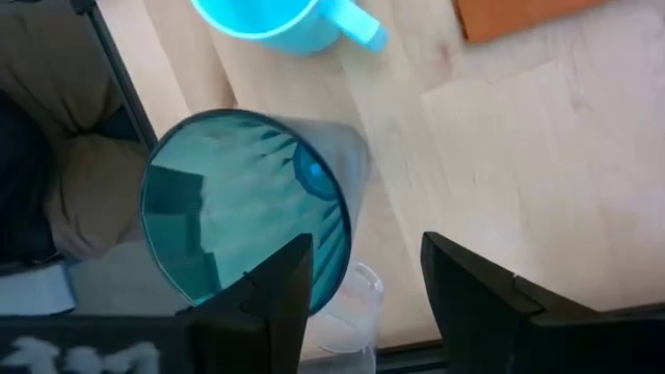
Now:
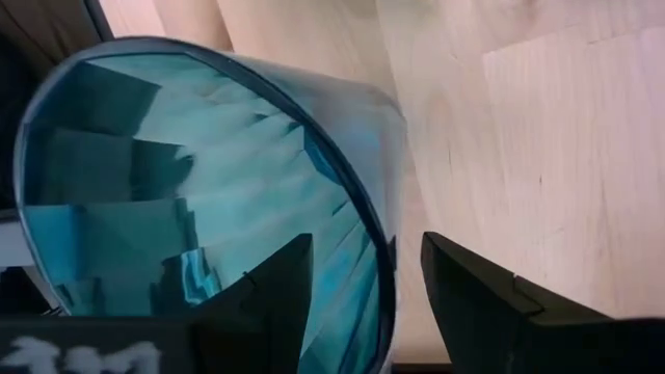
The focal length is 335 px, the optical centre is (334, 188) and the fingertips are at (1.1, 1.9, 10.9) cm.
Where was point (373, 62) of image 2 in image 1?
[344, 106]
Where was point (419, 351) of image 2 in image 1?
[397, 334]
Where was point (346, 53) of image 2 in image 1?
[323, 100]
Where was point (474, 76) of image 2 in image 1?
[416, 110]
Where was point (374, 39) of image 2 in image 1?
[343, 89]
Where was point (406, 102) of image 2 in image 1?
[370, 133]
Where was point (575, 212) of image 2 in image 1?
[502, 203]
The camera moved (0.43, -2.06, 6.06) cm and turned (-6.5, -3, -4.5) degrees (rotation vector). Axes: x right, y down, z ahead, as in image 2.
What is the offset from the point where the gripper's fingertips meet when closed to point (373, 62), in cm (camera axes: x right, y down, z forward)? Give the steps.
Same point in image 1: (344, 106)
Lens distortion: small
With the camera's turn undone = (344, 106) rotated by (6.5, 3, 4.5) degrees = (370, 66)
Shift in y = 66 - 62 = 4 px, too small to triangulate
Depth ≈ 19.7 cm
Right of the camera = (x - centre x) * depth / focal length = (373 - 334) * 19.7 / 335 = 2.3 cm
Down from the camera = (y - centre y) * depth / focal length = (62 - 188) * 19.7 / 335 = -7.4 cm
From the fingertips = (right, down, depth) - fingertips = (2.3, -7.4, 19.7) - (1.1, 1.9, 10.9) = (1.2, -9.3, 8.8) cm
Would closing now pinch that exact spot? no
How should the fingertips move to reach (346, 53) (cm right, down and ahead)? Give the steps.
Same point in image 1: (323, 100)
Lens distortion: small
With the camera's turn undone = (323, 100) rotated by (6.5, 3, 4.5) degrees = (349, 58)
Shift in y = 58 - 53 = 5 px, too small to triangulate
Depth ≈ 20.0 cm
Right of the camera = (x - centre x) * depth / focal length = (346 - 334) * 20.0 / 335 = 0.7 cm
Down from the camera = (y - centre y) * depth / focal length = (53 - 188) * 20.0 / 335 = -8.1 cm
From the fingertips = (right, down, depth) - fingertips = (0.7, -8.1, 20.0) - (1.1, 1.9, 10.9) = (-0.4, -10.0, 9.1) cm
Would closing now pinch that exact spot? no
